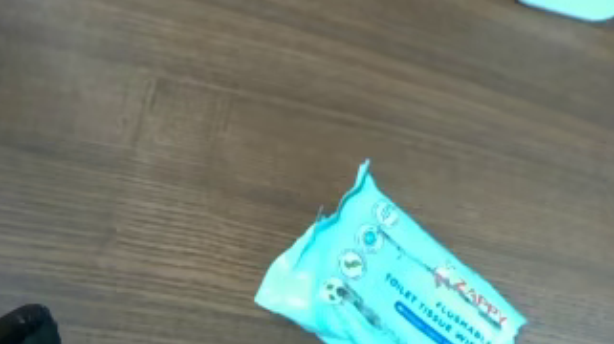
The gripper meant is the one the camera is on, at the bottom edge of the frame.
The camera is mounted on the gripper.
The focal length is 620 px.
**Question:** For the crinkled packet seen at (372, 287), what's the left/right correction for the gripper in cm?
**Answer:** Right by 0.4 centimetres

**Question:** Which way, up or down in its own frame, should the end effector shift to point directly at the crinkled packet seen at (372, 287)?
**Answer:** Down

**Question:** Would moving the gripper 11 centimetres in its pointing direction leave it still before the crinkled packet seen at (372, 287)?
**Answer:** Yes

